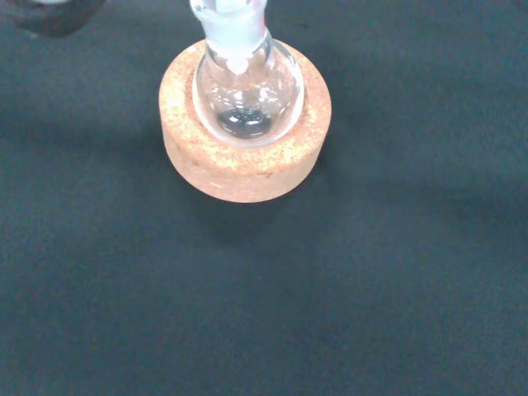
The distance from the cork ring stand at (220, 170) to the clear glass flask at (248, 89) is 34 mm.
